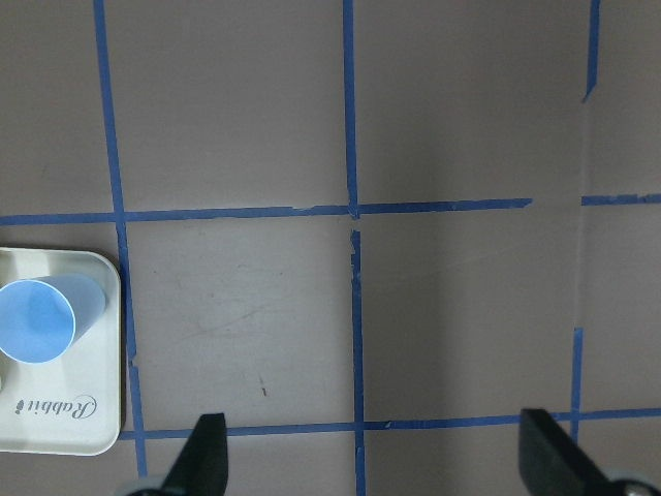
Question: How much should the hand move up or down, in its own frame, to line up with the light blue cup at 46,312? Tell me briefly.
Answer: You'd move 1.7 inches down.

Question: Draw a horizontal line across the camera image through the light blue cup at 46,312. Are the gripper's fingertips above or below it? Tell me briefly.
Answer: In the camera image, the gripper's fingertips are below the light blue cup at 46,312.

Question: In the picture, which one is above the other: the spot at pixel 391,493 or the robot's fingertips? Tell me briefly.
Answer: In the picture, the robot's fingertips are above the spot at pixel 391,493.

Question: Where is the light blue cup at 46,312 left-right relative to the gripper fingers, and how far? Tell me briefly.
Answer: Something like 12.1 inches left.

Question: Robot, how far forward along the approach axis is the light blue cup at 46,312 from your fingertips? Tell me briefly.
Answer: It's 12.6 inches.

